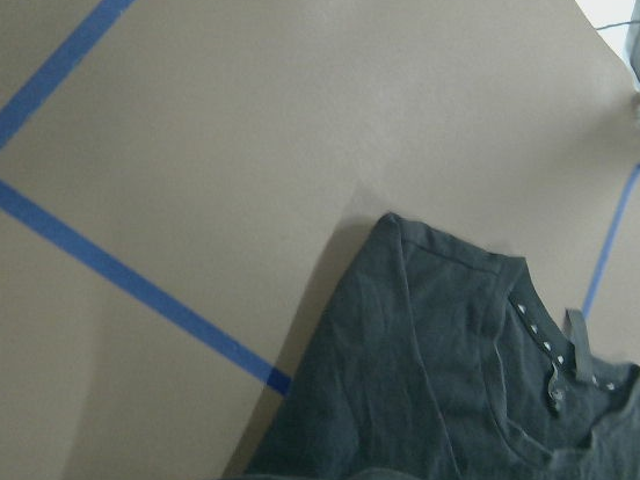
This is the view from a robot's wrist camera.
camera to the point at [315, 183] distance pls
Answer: Depth: 31.2 centimetres.
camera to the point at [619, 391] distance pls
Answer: Depth: 46.0 centimetres.
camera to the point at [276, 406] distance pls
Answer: Depth: 28.8 centimetres.
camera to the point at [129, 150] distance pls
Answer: Depth: 25.6 centimetres.
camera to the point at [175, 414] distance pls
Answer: Depth: 25.8 centimetres.
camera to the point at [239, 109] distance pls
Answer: Depth: 28.8 centimetres.
